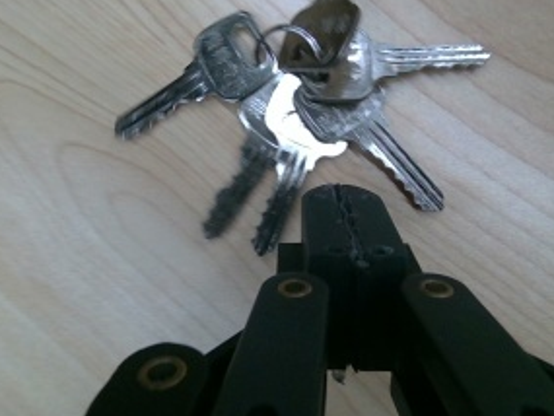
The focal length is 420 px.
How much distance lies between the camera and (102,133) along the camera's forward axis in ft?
0.42

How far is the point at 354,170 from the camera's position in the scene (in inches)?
4.72

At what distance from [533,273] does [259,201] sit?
0.08m

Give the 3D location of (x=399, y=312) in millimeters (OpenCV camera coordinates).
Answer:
(22, 18, 74)

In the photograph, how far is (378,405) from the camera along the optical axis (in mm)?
124

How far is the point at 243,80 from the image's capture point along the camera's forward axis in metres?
0.12

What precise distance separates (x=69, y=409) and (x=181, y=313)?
48mm

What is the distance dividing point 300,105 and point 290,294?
65 mm

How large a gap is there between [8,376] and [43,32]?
0.11 meters

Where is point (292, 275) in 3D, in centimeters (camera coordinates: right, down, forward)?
(0.3, 1.2, 7.8)

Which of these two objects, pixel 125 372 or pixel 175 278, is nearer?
pixel 125 372

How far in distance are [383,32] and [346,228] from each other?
63 mm

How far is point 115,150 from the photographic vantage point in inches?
5.07

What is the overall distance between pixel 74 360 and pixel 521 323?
5.30 inches

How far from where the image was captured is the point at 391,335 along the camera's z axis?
0.260 feet

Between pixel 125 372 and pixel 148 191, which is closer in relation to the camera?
pixel 125 372

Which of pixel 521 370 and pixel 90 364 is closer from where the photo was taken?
pixel 521 370

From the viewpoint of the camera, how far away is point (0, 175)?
0.439ft

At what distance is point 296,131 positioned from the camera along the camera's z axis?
121 millimetres

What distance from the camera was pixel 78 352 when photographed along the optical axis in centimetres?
13.5

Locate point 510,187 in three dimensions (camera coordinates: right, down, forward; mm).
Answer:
(66, -6, 115)
